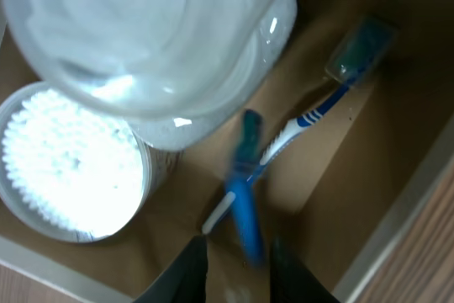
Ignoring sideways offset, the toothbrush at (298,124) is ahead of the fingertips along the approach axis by 4.0 in.
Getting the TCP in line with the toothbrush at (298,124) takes 1.6 in to the right and 0.3 in up.
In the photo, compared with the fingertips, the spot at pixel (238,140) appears higher.
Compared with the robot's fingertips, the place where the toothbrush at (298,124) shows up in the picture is higher.
